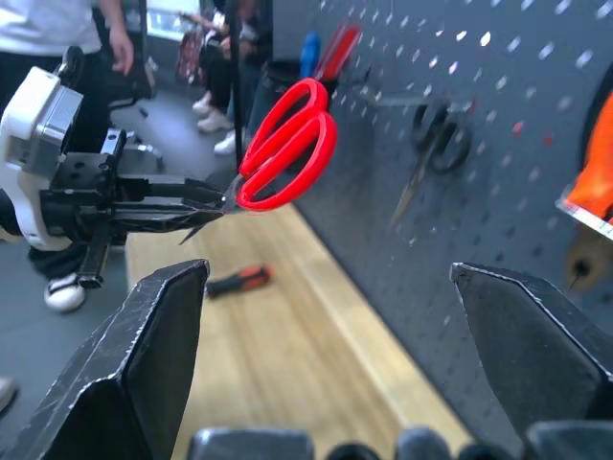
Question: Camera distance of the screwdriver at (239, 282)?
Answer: 47.9 centimeters

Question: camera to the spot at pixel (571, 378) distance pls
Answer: 6.3 centimeters

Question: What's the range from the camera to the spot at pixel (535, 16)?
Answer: 23.5 centimeters

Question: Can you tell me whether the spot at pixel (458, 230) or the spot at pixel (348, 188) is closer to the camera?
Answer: the spot at pixel (458, 230)

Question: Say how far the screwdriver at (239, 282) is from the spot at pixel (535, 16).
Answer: 38.9 centimeters

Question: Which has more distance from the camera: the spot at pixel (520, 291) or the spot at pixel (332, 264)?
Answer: the spot at pixel (332, 264)

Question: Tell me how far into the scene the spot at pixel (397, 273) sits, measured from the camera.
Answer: 44.7 centimeters

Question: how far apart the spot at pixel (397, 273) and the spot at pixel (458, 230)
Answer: 12.8 centimeters

